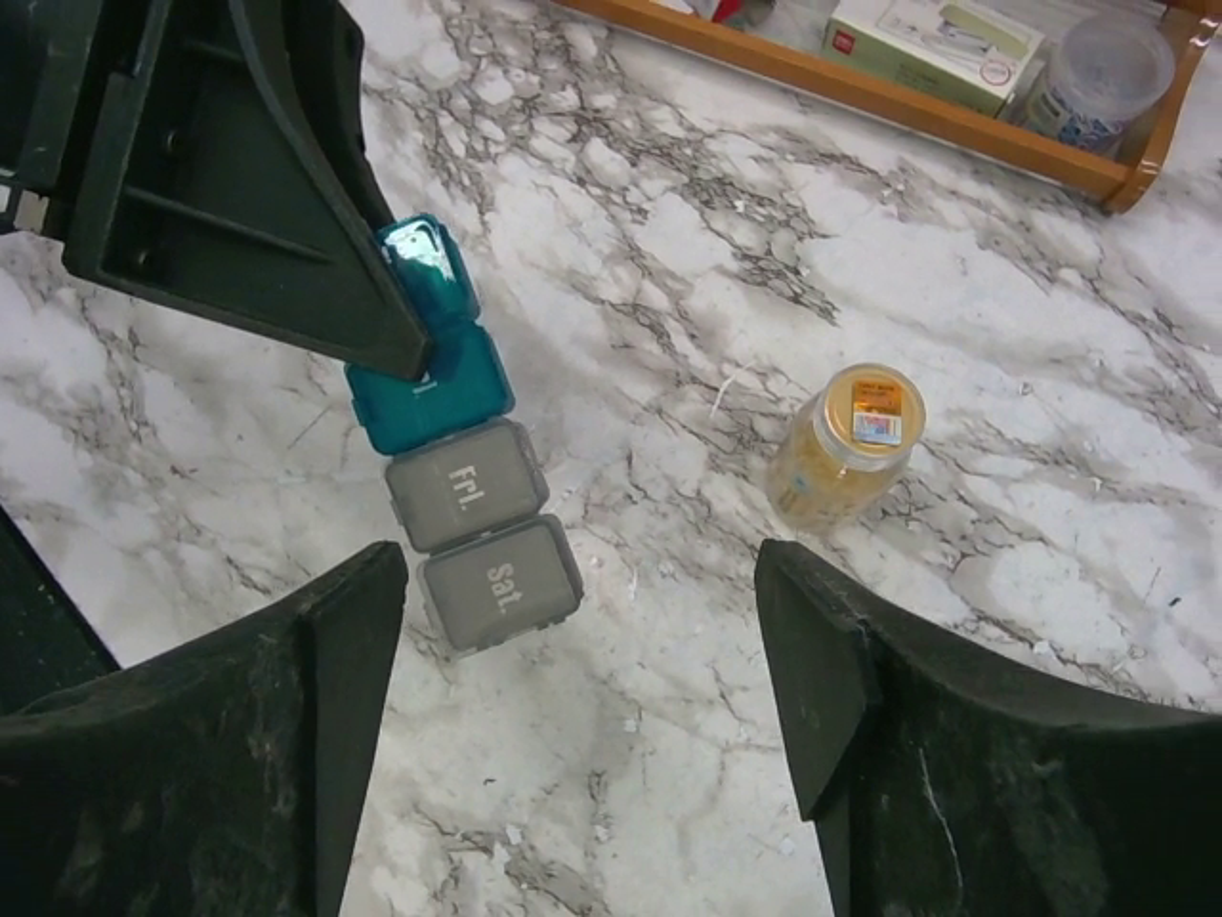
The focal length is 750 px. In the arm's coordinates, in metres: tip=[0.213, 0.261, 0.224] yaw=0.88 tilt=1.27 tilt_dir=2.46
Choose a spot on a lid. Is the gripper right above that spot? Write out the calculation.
Lid: at (871, 409)
Where the gripper would land: (604, 675)
Error right in the picture ≈ 0.103 m
Error up in the picture ≈ 0.084 m
Picture right, in the arm's axes = (cos(yaw), sin(yaw)) = (cos(0.88), sin(0.88)) = (0.637, 0.771)
Picture up, in the arm's axes = (-sin(yaw), cos(yaw)) = (-0.771, 0.637)
Move = error right · picture right + error up · picture up = 0.103 · (0.637, 0.771) + 0.084 · (-0.771, 0.637) = (0.001, 0.133) m
Goal = tip + move = (0.213, 0.261) + (0.001, 0.133) = (0.214, 0.394) m
Distance to move = √(0.001² + 0.133²) = 0.133 m
Lined up (within 0.02 m)? 0.133 ≥ 0.02, so no
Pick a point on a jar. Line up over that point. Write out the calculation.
Jar: at (850, 440)
Where the gripper would land: (604, 675)
Error right in the picture ≈ 0.094 m
Error up in the picture ≈ 0.073 m
Picture right, in the arm's axes = (cos(yaw), sin(yaw)) = (cos(0.88), sin(0.88)) = (0.637, 0.771)
Picture up, in the arm's axes = (-sin(yaw), cos(yaw)) = (-0.771, 0.637)
Move = error right · picture right + error up · picture up = 0.094 · (0.637, 0.771) + 0.073 · (-0.771, 0.637) = (0.004, 0.119) m
Goal = tip + move = (0.213, 0.261) + (0.004, 0.119) = (0.217, 0.380) m
Distance to move = √(0.004² + 0.119²) = 0.119 m
Already lined up (within 0.02 m)? 0.119 ≥ 0.02, so no
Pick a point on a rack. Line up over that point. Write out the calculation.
Rack: at (1114, 182)
Where the gripper would land: (604, 675)
Error right in the picture ≈ 0.278 m
Error up in the picture ≈ 0.249 m
Picture right, in the arm's axes = (cos(yaw), sin(yaw)) = (cos(0.88), sin(0.88)) = (0.637, 0.771)
Picture up, in the arm's axes = (-sin(yaw), cos(yaw)) = (-0.771, 0.637)
Move = error right · picture right + error up · picture up = 0.278 · (0.637, 0.771) + 0.249 · (-0.771, 0.637) = (-0.015, 0.373) m
Goal = tip + move = (0.213, 0.261) + (-0.015, 0.373) = (0.198, 0.634) m
Distance to move = √((-0.015)² + 0.373²) = 0.373 m
Already lined up (within 0.02 m)? 0.373 ≥ 0.02, so no
